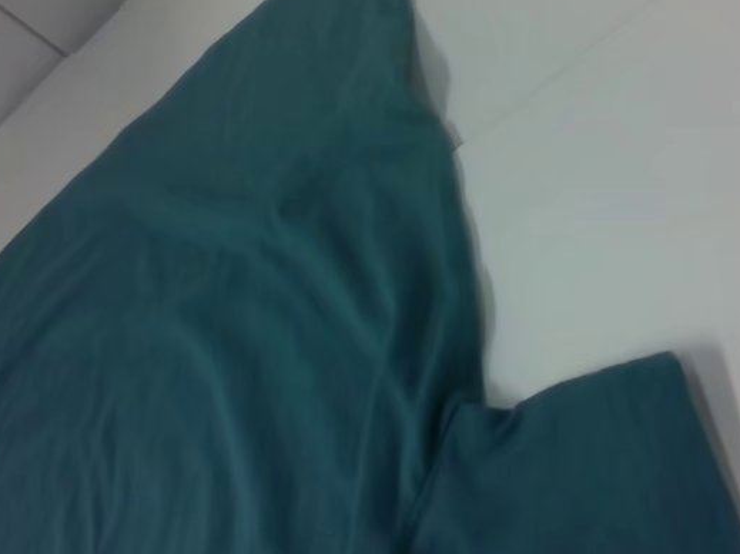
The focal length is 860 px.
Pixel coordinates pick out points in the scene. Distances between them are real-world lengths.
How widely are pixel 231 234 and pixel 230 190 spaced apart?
41mm

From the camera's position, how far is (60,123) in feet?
2.830

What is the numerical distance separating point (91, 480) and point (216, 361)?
3.89 inches

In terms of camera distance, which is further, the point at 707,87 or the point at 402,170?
the point at 402,170

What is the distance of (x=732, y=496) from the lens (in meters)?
0.230

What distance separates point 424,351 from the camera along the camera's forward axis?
318 millimetres

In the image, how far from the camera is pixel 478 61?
0.399m

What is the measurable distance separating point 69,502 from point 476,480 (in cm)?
27.5

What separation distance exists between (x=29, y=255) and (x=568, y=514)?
0.581 metres

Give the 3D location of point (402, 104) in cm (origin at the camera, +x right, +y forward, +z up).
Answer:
(1.6, 42.4, 8.5)

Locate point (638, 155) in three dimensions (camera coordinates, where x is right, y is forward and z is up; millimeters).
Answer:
(94, 302, 43)

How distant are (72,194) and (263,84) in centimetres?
24.2

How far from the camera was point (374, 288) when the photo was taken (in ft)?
1.179

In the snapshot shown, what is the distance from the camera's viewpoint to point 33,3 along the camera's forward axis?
3.048 feet

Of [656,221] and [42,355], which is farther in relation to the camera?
[42,355]

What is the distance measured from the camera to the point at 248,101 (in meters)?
0.561

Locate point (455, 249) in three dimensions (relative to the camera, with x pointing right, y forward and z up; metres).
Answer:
(0.034, 0.340, 0.011)

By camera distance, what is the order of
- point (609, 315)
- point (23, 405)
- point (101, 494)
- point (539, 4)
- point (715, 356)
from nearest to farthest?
point (715, 356)
point (609, 315)
point (539, 4)
point (101, 494)
point (23, 405)

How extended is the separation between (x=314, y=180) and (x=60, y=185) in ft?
1.279

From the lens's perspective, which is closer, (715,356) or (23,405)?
(715,356)

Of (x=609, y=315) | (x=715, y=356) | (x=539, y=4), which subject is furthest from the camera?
(x=539, y=4)

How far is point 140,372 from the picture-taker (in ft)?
1.583

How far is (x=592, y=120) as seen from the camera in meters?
0.326
